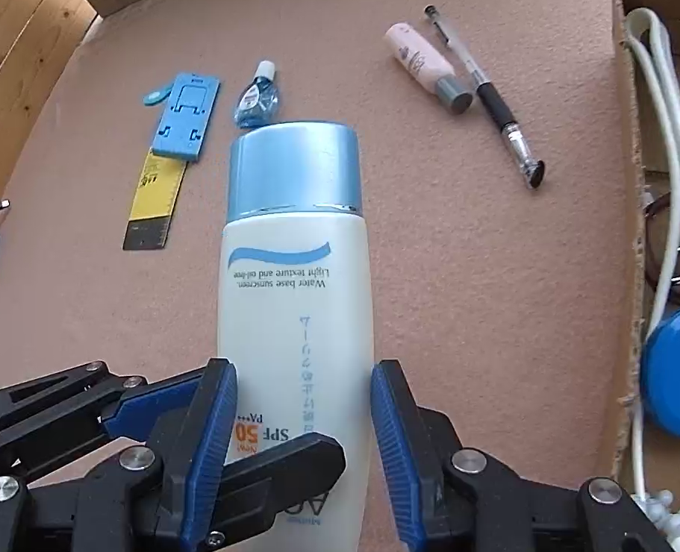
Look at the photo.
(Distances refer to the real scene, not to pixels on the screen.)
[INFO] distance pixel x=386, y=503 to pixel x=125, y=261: 25.0 cm.
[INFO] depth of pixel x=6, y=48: 45.6 cm.
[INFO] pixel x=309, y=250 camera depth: 11.9 cm.
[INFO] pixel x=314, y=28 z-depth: 31.0 cm.
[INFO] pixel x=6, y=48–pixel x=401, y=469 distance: 69.6 cm.
